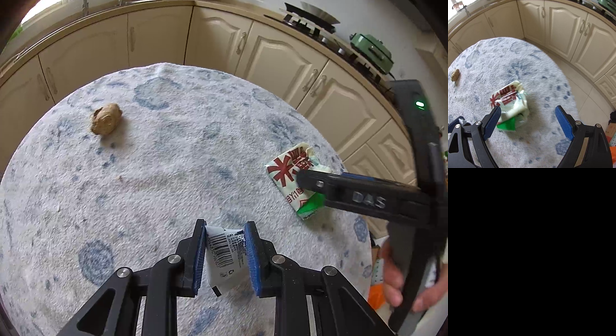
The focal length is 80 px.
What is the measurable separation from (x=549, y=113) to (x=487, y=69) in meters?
0.167

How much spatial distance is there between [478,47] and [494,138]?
27.8cm

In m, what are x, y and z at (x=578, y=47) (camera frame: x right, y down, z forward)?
(0.455, -0.353, 0.611)

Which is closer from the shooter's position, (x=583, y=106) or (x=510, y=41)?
(x=510, y=41)

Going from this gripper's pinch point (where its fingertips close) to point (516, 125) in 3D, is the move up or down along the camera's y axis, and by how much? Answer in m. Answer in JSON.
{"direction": "down", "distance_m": 0.027}

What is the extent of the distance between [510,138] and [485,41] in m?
0.293

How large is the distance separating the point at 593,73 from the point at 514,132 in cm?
92.7

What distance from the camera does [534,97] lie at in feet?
0.440

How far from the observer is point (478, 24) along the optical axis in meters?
0.481

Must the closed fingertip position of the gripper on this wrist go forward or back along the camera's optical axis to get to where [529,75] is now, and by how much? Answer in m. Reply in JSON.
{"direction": "forward", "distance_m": 0.022}

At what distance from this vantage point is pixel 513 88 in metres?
0.125

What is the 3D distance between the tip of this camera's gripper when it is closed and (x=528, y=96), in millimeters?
18

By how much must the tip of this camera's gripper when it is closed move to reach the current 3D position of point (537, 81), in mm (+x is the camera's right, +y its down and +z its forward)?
(16, -43, 16)

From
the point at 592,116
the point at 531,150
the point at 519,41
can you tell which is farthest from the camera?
the point at 592,116

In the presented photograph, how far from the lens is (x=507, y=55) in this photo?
177 millimetres

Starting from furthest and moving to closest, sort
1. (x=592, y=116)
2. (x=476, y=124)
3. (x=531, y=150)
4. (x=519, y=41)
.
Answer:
(x=592, y=116)
(x=519, y=41)
(x=531, y=150)
(x=476, y=124)

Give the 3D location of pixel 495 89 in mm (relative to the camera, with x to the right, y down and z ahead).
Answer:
(-72, 10, 146)

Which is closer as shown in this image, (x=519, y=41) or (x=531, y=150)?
(x=531, y=150)

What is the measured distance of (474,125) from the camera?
5.9 cm

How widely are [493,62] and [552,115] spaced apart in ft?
0.565

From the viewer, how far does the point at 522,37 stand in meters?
1.088

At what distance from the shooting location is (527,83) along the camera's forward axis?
14.5cm

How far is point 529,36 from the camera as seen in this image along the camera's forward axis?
1.023 meters

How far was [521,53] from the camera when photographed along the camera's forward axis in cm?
17.5

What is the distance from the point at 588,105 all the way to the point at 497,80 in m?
0.979

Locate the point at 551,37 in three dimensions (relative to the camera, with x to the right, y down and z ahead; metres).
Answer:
(0.228, -0.527, 0.783)

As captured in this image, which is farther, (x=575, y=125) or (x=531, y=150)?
(x=531, y=150)
